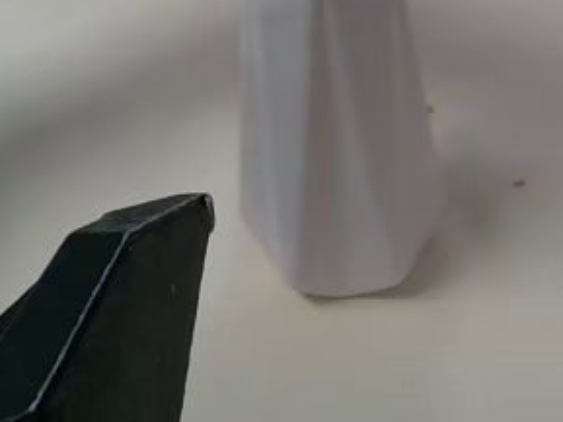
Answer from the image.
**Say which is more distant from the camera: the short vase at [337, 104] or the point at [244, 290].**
The farther one is the point at [244, 290].

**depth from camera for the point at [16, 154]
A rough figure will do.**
The camera is 15 in from the point at [16, 154].

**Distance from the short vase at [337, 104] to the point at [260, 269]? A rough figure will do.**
It comes to 4 in.

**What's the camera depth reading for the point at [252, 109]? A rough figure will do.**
Somewhere near 10 in.

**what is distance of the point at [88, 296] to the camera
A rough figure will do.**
The depth is 3 in.

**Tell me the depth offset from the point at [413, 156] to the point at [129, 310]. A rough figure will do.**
About -7 in.

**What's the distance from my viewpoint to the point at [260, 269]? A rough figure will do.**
12 in from the camera.

